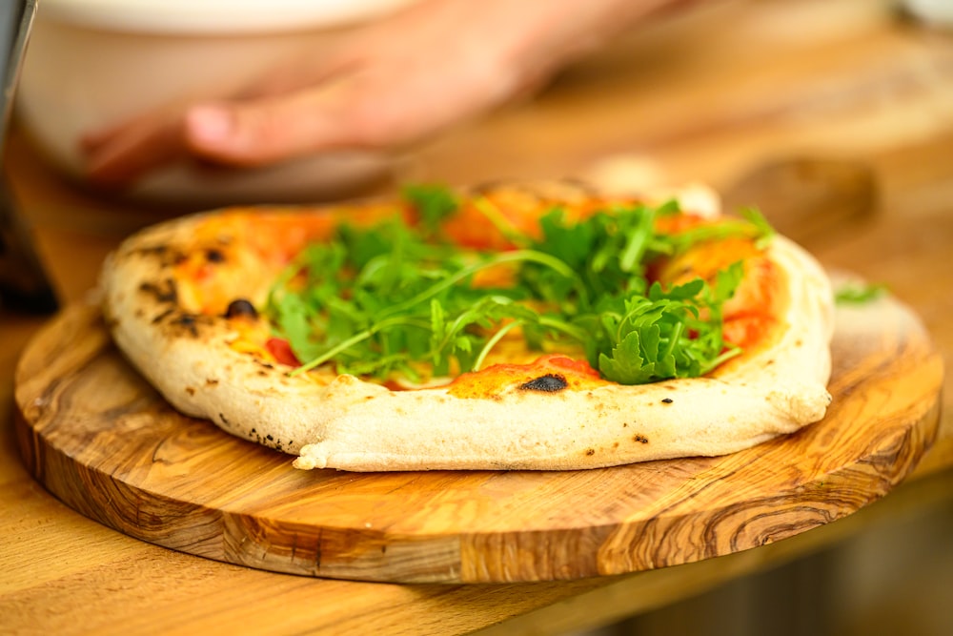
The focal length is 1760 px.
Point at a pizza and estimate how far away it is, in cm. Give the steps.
Location: (478, 330)
Edges: (107, 318), (827, 336)
Size in pixels = √((827 - 107)² + (336 - 318)²) = 720 px
Actual size ≈ 27.9 cm
Distance = focal length · actual size / size in pixels = 1760 · 27.9 / 720 = 68.2 cm
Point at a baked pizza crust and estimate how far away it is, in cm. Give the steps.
Location: (450, 419)
Edges: (118, 344), (821, 407)
Size in pixels = √((821 - 118)² + (407 - 344)²) = 706 px
Actual size ≈ 25.5 cm
Distance = focal length · actual size / size in pixels = 1760 · 25.5 / 706 = 63.6 cm
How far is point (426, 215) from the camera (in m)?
0.80
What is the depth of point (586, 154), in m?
1.04
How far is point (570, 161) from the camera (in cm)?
102.9
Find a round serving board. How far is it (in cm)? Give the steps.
Location: (462, 512)
Edges: (35, 472), (922, 452)
Size in pixels = √((922 - 35)² + (472 - 452)²) = 887 px
Actual size ≈ 31.6 cm
Distance = focal length · actual size / size in pixels = 1760 · 31.6 / 887 = 62.7 cm
